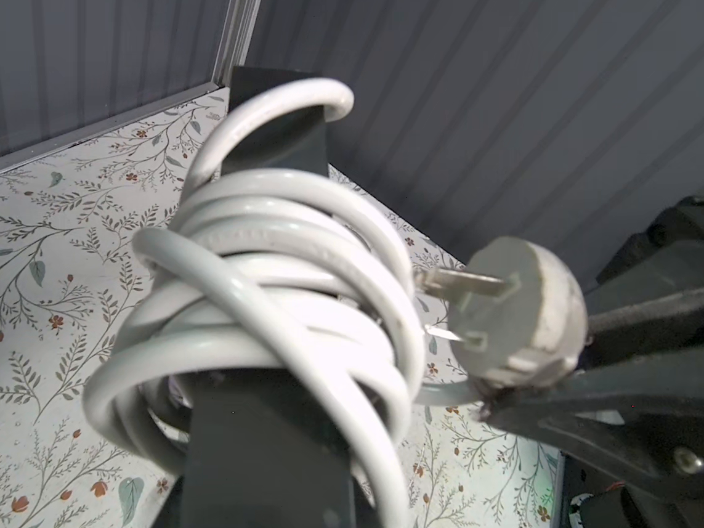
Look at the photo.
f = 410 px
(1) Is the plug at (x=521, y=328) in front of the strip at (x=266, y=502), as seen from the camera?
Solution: No.
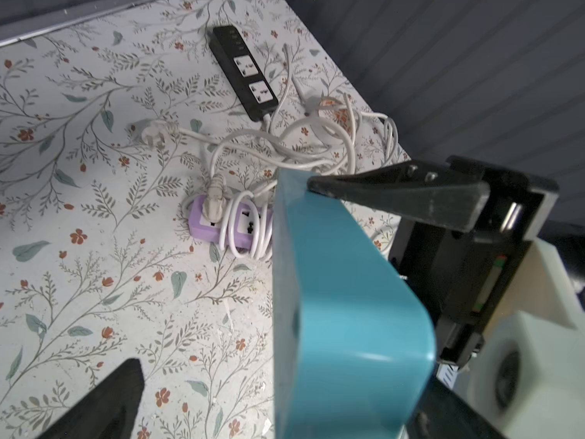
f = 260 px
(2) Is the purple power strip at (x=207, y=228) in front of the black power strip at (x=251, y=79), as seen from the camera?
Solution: Yes.
